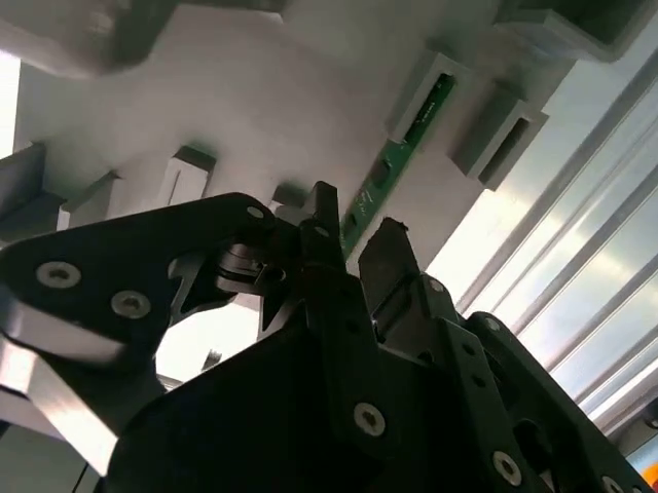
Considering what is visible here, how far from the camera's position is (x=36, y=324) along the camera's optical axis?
6.3 centimetres

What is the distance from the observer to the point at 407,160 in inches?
6.24

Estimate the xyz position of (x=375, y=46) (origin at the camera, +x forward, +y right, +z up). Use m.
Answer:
(0.163, 0.019, 0.079)

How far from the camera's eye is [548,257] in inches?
8.71

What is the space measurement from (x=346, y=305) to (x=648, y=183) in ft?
0.636

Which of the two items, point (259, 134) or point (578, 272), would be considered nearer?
point (259, 134)

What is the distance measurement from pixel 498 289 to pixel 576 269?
4.3cm

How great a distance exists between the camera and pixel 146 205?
0.199m

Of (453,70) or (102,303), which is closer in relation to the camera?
(102,303)

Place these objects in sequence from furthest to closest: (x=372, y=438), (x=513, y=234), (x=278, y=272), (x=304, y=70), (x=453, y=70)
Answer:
1. (x=513, y=234)
2. (x=304, y=70)
3. (x=453, y=70)
4. (x=278, y=272)
5. (x=372, y=438)

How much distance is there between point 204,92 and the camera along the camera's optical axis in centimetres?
17.2

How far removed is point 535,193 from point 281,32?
0.142m

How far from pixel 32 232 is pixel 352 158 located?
146 millimetres

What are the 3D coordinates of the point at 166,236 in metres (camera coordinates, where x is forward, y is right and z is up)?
(0.090, -0.036, 0.002)

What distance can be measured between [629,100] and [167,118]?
0.205m

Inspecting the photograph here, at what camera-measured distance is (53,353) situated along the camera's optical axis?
6.5 cm

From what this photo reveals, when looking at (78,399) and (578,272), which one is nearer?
(78,399)

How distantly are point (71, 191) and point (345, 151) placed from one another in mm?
134

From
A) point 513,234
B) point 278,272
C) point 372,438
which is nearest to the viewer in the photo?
point 372,438

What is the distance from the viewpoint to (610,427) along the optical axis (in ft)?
0.959

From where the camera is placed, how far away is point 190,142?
18.3 cm

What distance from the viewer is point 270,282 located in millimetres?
112

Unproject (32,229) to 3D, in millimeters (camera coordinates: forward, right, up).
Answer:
(179, -131, 6)
